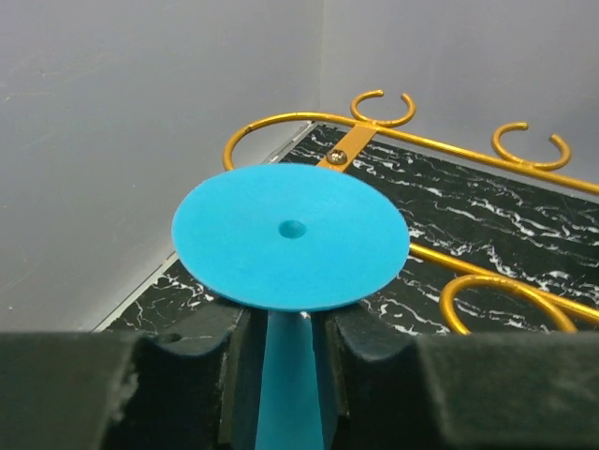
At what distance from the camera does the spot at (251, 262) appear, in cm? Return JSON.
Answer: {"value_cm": 10}
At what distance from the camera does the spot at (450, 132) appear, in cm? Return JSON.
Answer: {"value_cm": 75}
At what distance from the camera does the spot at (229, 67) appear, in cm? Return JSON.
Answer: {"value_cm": 57}
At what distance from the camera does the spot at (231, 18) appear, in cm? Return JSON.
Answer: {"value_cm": 54}
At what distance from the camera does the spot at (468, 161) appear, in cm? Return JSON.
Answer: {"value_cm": 73}
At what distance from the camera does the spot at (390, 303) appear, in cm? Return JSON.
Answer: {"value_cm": 50}
